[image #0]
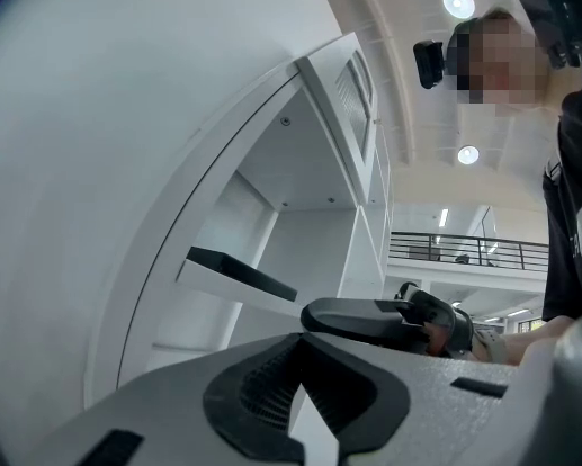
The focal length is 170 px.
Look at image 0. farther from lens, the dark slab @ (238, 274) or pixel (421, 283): pixel (421, 283)
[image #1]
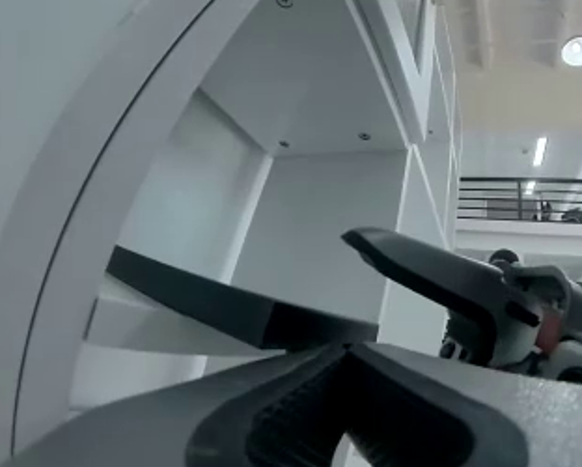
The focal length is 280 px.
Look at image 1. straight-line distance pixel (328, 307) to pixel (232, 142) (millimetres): 276
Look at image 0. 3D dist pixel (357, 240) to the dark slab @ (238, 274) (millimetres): 475
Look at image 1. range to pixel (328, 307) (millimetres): 325
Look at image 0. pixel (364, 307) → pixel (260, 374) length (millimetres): 99
